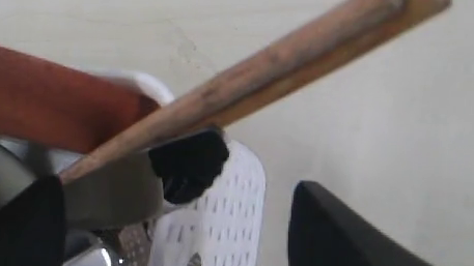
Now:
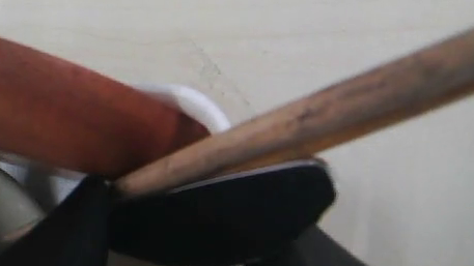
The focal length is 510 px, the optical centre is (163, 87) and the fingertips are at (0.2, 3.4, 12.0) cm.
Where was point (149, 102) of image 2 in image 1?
[113, 89]
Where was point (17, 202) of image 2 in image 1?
[16, 175]
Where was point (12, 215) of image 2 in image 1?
[11, 186]
